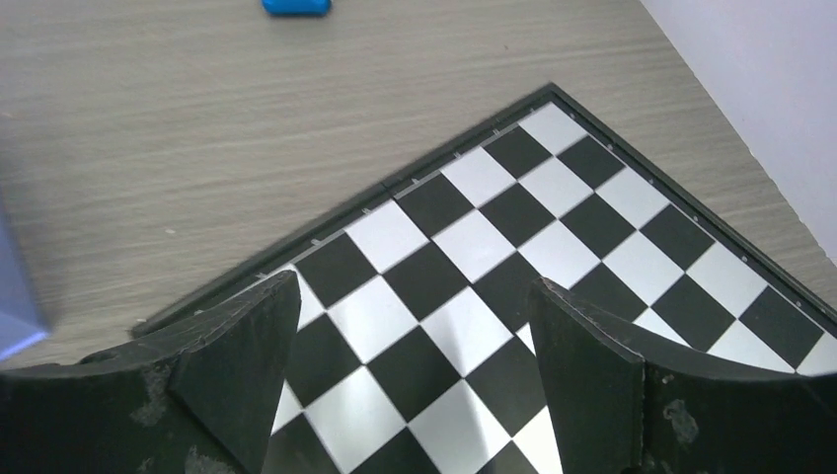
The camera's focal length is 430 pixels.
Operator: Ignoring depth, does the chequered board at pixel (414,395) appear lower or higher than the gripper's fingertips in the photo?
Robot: Lower.
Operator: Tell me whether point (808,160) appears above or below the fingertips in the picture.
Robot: Above.
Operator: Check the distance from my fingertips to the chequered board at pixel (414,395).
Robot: 85 mm.
